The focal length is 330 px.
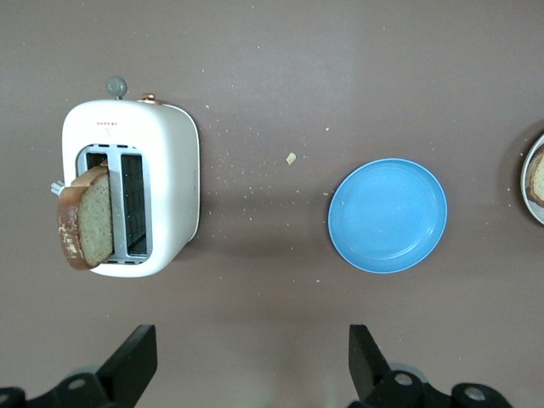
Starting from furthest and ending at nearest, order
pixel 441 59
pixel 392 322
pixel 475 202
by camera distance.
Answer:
1. pixel 392 322
2. pixel 475 202
3. pixel 441 59

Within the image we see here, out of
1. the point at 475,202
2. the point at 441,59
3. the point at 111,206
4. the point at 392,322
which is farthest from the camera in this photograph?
the point at 392,322

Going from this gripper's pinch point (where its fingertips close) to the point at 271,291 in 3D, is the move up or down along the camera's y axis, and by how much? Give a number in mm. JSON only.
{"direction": "down", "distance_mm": 90}

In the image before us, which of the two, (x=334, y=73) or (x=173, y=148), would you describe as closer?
(x=173, y=148)

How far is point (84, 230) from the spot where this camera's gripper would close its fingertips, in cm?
26.8

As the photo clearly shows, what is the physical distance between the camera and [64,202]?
0.330 m

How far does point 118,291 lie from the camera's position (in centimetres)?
60.3

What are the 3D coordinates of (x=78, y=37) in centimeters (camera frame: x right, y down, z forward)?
(-30.2, -26.2, 50.2)

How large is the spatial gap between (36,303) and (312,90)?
0.628 metres

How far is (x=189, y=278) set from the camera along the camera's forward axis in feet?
1.956

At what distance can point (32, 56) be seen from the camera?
509mm

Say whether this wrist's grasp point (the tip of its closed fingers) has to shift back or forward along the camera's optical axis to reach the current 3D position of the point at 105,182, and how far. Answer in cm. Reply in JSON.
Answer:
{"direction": "forward", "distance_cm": 22.6}

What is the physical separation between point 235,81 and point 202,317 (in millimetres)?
422

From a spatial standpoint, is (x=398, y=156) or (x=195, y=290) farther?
(x=195, y=290)

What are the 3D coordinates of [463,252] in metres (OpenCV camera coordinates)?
(0.337, 0.079, 0.583)

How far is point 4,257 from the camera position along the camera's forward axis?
587mm

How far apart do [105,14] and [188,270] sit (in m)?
0.431

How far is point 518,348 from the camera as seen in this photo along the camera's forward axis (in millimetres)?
626

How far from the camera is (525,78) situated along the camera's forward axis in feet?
1.688

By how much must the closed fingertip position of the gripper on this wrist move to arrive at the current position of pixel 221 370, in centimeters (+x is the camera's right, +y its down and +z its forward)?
(-9.4, 25.6, 47.7)

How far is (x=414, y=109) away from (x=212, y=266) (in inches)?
17.02

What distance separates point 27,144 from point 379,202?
1.950 feet

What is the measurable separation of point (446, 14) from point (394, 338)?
0.557 m

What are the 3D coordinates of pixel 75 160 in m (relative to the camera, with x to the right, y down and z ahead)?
(-0.235, -0.056, 0.385)

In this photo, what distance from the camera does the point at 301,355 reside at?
0.633 meters

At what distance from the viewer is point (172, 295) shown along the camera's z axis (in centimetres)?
60.4

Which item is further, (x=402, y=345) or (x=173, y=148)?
(x=402, y=345)
